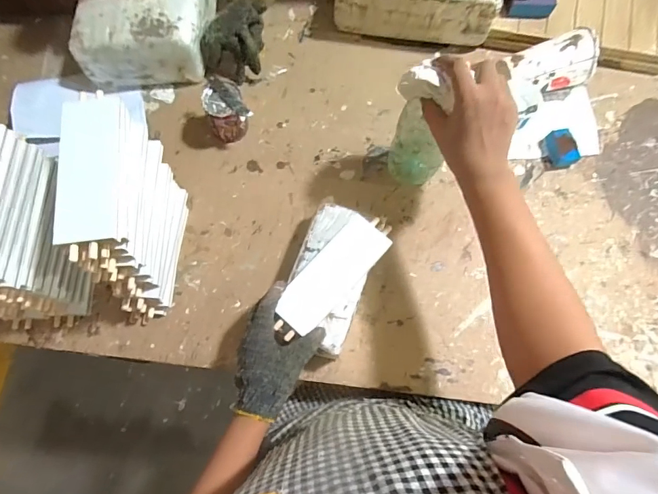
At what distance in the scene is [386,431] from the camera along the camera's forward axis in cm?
32.2

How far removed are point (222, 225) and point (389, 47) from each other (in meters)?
0.445

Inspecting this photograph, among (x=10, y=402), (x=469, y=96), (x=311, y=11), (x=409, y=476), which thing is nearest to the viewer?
(x=409, y=476)

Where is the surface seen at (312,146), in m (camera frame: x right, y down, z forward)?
(-0.031, -0.167, 0.674)

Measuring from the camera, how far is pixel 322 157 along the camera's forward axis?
0.668 m

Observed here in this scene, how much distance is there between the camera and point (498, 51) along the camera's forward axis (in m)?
0.748

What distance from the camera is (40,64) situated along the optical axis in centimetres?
69.7

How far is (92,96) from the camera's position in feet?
1.490

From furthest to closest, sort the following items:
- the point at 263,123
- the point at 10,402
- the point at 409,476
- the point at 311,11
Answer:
the point at 10,402
the point at 311,11
the point at 263,123
the point at 409,476

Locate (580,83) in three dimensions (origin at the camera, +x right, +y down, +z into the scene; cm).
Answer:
(40.3, -26.1, 69.0)

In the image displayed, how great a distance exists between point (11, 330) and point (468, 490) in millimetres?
632

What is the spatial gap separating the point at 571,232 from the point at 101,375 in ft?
4.610

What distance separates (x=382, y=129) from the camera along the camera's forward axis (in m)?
0.691

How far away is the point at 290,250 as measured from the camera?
0.612 m

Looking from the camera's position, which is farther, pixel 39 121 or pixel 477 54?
pixel 477 54

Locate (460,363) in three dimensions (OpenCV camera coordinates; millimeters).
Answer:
(185, 167, 563)

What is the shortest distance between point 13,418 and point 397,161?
4.870 ft

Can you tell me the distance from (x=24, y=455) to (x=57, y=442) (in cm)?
10.7

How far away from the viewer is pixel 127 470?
4.029 ft

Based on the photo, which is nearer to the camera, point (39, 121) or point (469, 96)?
point (469, 96)

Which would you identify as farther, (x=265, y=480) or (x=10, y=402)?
(x=10, y=402)

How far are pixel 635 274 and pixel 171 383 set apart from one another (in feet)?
4.154

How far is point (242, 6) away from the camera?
66.2 centimetres
